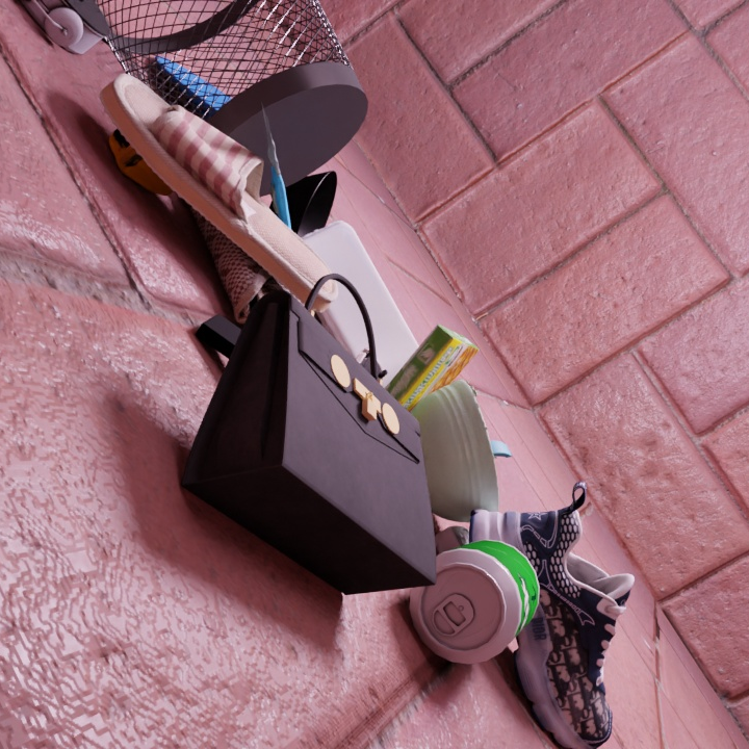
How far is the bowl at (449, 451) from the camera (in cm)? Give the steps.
Edges: (442, 387), (469, 519)
Physical size across the line of sight ≈ 13.8 cm
Apparent size = √((469 − 442)² + (519 − 387)²) = 135 px
Focal length ≈ 950 px
Depth = focal length × physical size / apparent size = 950 × 13.8 / 135 = 97.1 cm
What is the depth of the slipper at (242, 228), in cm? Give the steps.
Edges: (110, 83), (327, 272)
Physical size across the line of sight ≈ 24.5 cm
Apparent size = √((327 − 110)² + (272 − 83)²) = 288 px
Depth = focal length × physical size / apparent size = 950 × 24.5 / 288 = 80.8 cm
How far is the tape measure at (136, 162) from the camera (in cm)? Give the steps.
Edges: (112, 132), (168, 196)
Physical size across the line of sight ≈ 7.3 cm
Apparent size = √((168 − 112)² + (196 − 132)²) = 85 px
Depth = focal length × physical size / apparent size = 950 × 7.3 / 85 = 81.6 cm
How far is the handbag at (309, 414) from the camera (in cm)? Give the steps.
Edges: (337, 274), (337, 590)
Physical size across the line of sight ≈ 21.1 cm
Apparent size = 590 − 274 = 316 px
Depth = focal length × physical size / apparent size = 950 × 21.1 / 316 = 63.4 cm
